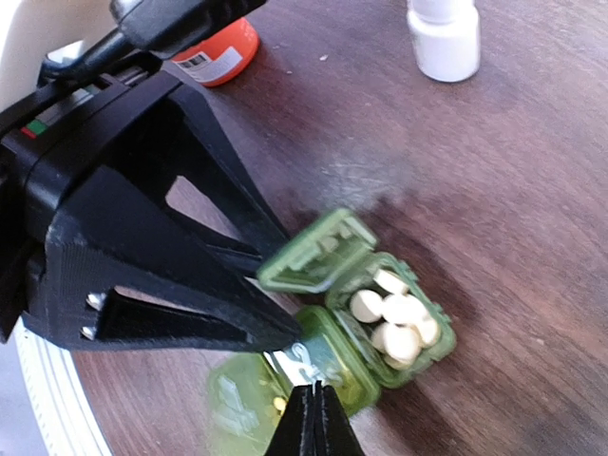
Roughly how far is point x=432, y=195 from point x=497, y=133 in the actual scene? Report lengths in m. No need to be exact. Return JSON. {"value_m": 0.04}
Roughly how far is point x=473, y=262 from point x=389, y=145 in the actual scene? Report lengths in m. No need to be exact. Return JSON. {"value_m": 0.06}
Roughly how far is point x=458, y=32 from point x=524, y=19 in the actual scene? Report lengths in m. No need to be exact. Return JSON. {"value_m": 0.07}
